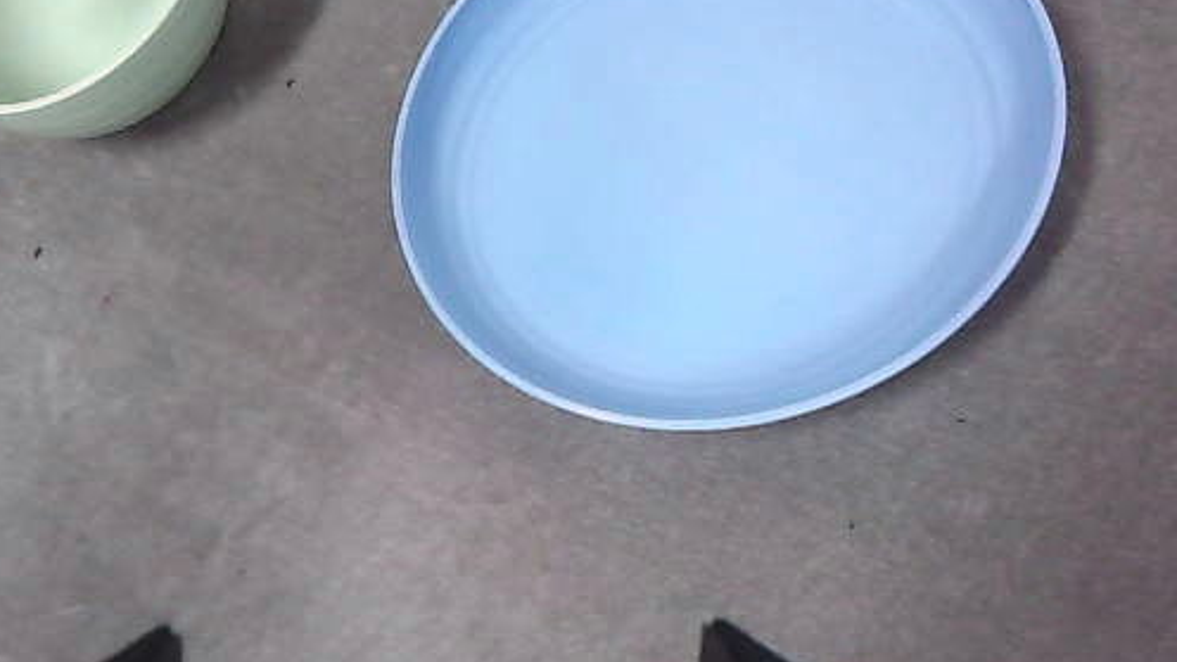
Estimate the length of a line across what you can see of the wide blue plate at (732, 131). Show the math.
Actual size ≈ 20.0 cm
Edges: (402, 251), (1055, 33)
Size in the image = √((1055 − 402)² + (251 − 33)²) = 688 px
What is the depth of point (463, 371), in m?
0.358
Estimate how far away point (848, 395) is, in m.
0.297
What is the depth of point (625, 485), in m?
0.328
